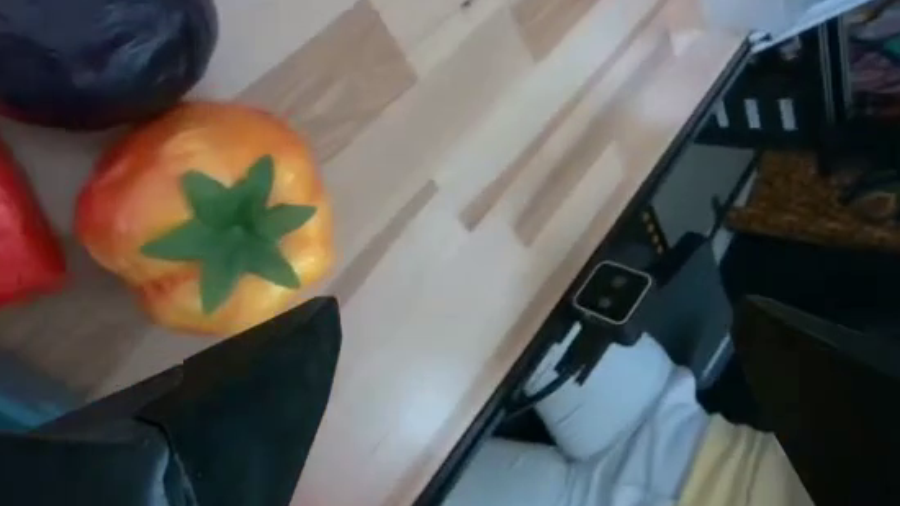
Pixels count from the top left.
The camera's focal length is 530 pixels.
Suppose someone at the camera is told the orange round toy fruit at x=207, y=208 is rightward of the red pepper at x=13, y=266. Were they told the truth? yes
Wiping the photo from its right edge toward its left edge, which gets reached sooner, the red pepper at x=13, y=266 or the orange round toy fruit at x=207, y=208? the orange round toy fruit
